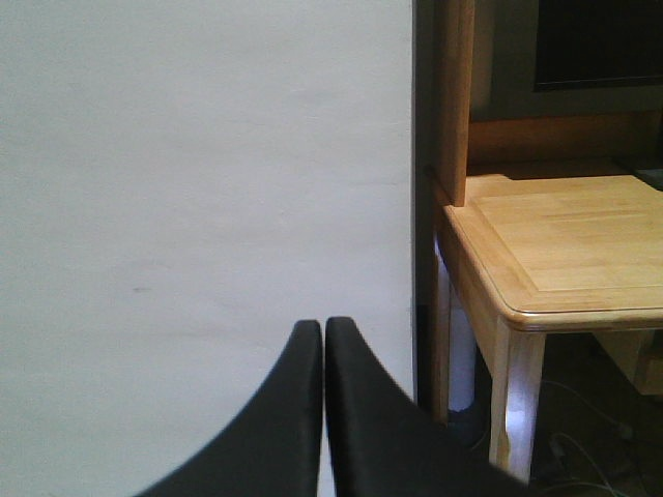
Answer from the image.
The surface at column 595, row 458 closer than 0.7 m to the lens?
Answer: Nope.
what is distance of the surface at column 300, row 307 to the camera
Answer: 0.866 m.
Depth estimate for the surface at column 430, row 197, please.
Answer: 0.924 m.
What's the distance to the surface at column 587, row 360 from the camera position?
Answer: 1.490 m.
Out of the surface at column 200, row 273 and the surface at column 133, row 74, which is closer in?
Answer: The surface at column 133, row 74.
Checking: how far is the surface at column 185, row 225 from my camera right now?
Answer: 0.814 m.
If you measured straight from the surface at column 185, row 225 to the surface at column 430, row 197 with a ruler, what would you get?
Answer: 0.428 m.
